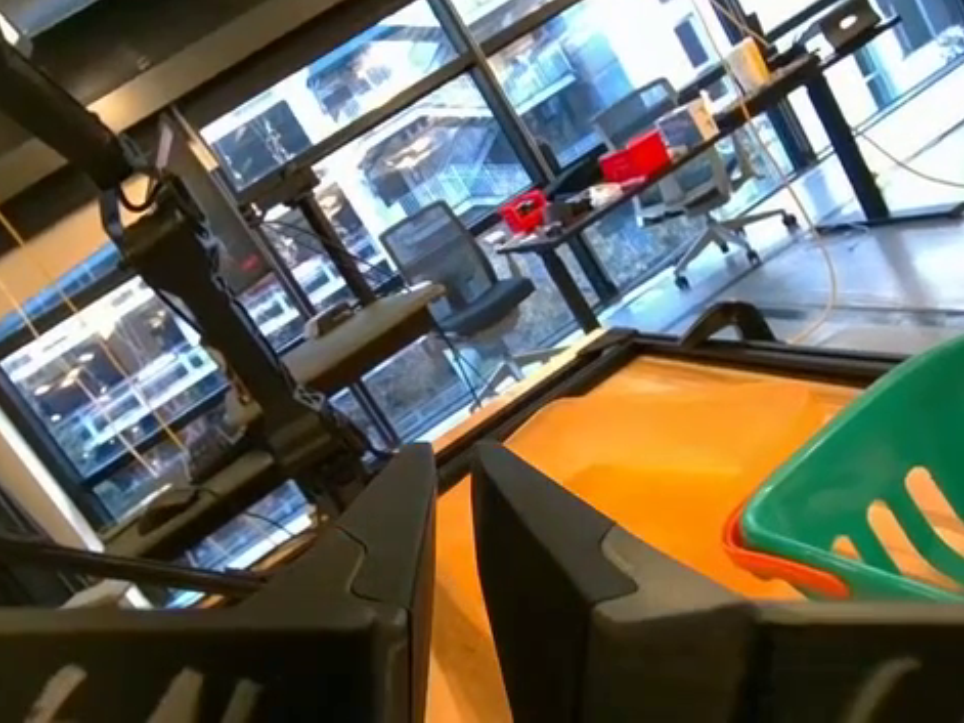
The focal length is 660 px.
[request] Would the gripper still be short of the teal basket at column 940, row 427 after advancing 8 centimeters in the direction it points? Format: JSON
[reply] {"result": true}
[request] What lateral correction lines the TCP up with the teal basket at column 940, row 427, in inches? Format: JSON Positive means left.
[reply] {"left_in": -9.6}
